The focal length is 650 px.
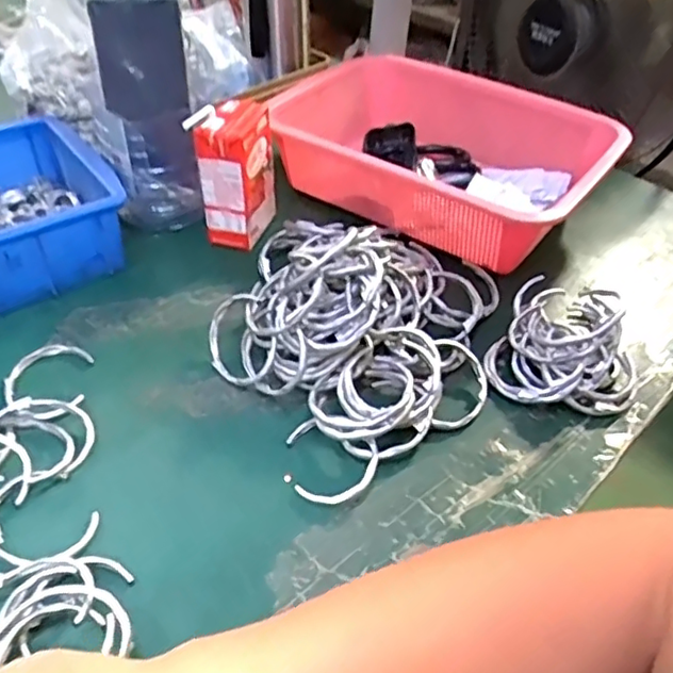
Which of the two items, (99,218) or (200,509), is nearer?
(200,509)

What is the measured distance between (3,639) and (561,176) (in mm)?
565

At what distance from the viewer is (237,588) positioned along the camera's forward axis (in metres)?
0.349

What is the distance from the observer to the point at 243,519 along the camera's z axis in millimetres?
382

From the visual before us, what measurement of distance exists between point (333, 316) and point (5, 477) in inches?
8.86

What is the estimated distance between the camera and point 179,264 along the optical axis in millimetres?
560

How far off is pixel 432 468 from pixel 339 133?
0.417 m

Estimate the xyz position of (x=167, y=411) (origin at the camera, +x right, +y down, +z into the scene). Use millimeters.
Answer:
(-114, 51, 438)

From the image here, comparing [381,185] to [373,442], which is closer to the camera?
[373,442]

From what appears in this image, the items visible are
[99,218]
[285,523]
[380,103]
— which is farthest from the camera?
[380,103]

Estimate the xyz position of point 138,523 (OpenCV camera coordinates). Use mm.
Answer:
(-115, 109, 377)

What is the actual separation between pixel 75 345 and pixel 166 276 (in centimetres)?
10.5

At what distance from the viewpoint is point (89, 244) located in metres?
0.510

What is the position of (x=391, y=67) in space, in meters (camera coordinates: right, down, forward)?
(0.057, -0.281, 0.679)

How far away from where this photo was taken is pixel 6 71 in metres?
0.606

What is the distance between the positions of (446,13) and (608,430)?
1561 mm

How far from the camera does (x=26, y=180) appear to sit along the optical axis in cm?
60.2

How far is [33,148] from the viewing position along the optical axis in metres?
0.596

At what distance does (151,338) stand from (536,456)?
0.944 feet

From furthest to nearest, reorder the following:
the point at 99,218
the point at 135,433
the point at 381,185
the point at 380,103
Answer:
the point at 380,103
the point at 381,185
the point at 99,218
the point at 135,433

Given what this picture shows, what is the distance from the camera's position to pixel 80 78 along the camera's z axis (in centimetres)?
61.8

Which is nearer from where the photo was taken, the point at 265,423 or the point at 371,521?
the point at 371,521

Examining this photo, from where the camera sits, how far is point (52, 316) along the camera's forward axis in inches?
19.64
